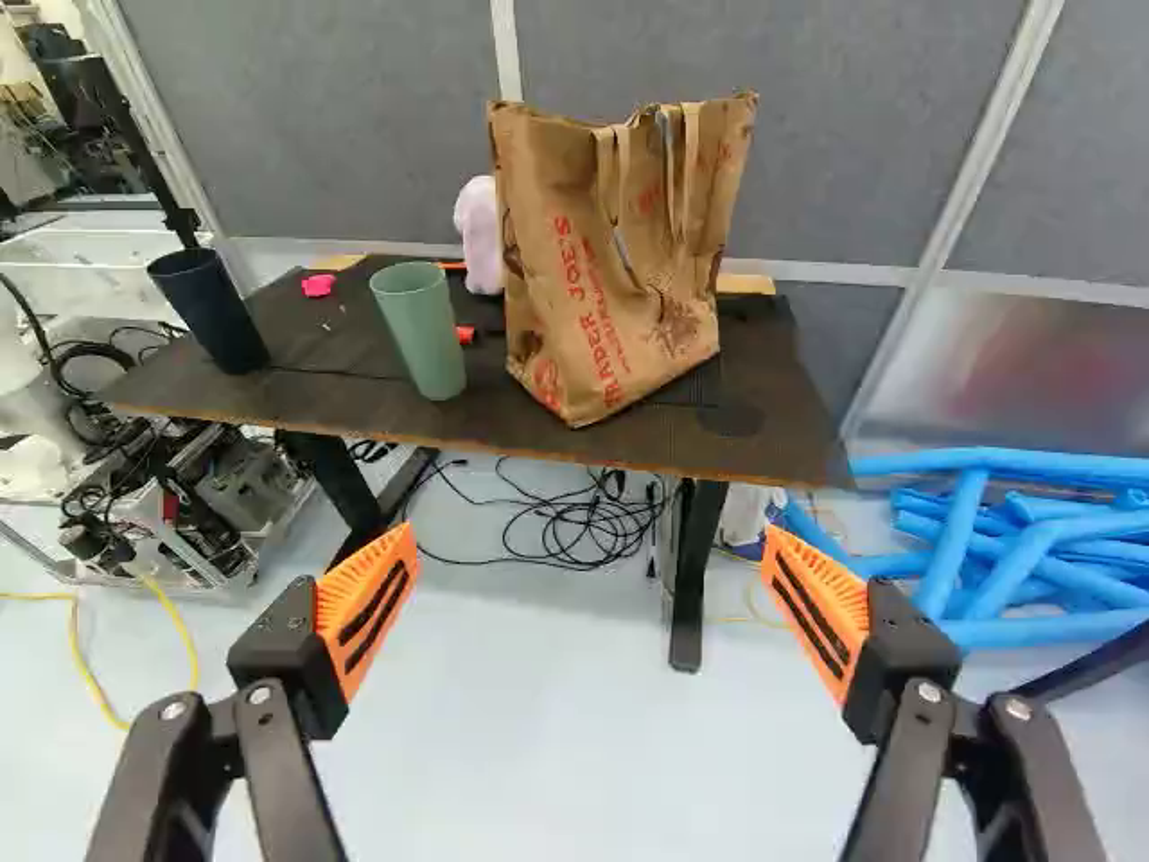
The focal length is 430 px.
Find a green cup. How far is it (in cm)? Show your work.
Pixel: (413, 295)
Edges: (397, 342), (452, 317)
Span in pixels = √((452 - 397)² + (342 - 317)²) = 60 px
Actual span ≈ 7.5 cm
Depth = focal length · actual span / span in pixels = 430 · 7.5 / 60 = 53.8 cm
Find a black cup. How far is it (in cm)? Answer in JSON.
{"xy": [192, 279], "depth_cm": 56.3}
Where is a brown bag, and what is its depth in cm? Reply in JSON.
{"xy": [616, 211], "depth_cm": 45.6}
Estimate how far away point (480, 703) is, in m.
0.89
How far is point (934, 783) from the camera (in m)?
0.09
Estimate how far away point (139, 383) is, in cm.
64.5
